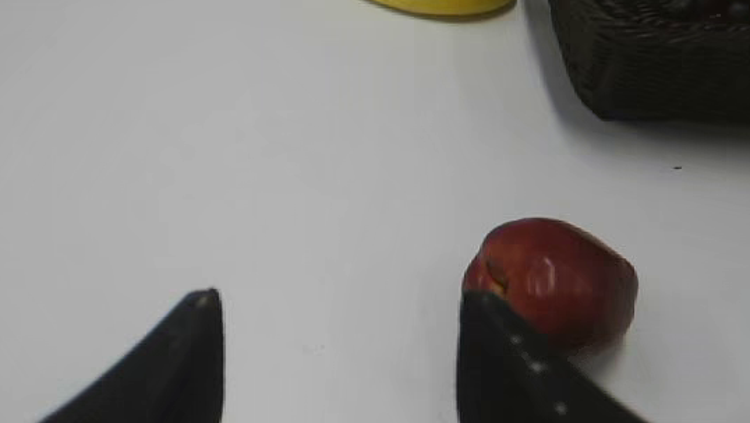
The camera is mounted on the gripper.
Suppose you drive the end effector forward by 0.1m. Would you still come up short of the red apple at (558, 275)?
yes

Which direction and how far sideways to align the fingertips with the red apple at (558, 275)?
105mm right

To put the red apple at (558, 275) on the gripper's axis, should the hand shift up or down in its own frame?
down

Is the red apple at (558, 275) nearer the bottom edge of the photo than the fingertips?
no

